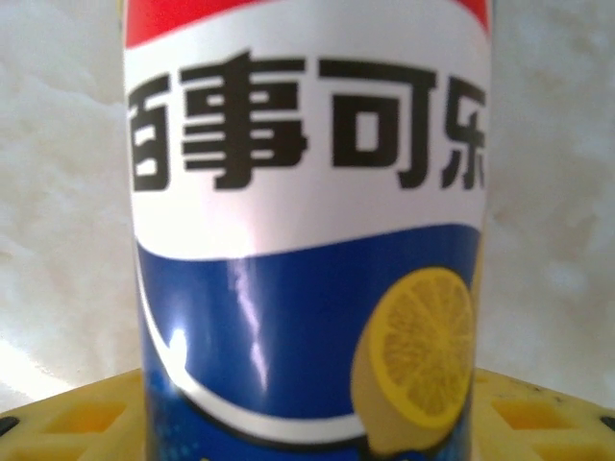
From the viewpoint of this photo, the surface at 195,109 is 0.05 m away.
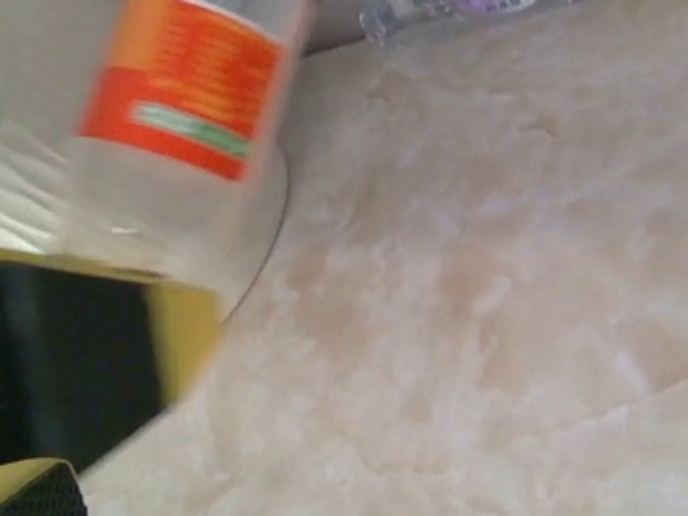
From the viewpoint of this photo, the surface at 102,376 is 0.22 m away.
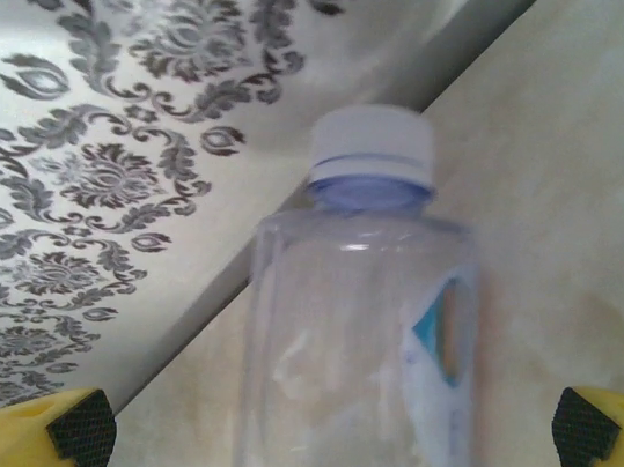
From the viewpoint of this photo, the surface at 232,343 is 0.21 m away.
